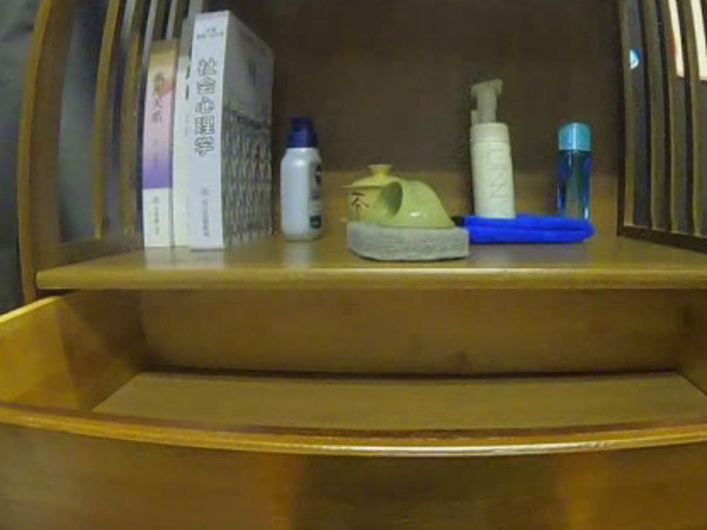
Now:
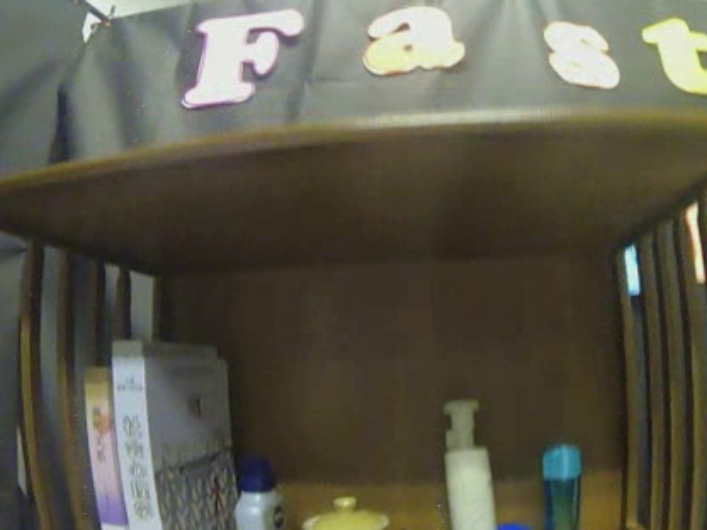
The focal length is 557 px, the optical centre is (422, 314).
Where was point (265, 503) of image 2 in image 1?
[309, 158]
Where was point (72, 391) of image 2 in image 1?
[138, 66]
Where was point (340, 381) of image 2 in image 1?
[373, 84]
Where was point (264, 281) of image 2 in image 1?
[307, 4]
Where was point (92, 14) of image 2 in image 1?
out of view
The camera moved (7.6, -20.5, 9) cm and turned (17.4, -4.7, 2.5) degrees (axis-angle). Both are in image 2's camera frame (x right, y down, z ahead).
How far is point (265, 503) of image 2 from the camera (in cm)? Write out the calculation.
Match in image 1: (309, 158)
Lens distortion: too large to triangulate
Estimated depth ≈ 47.0 cm
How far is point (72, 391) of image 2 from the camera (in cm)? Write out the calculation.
Match in image 1: (138, 66)
Lens distortion: too large to triangulate
Estimated depth ≈ 43.1 cm
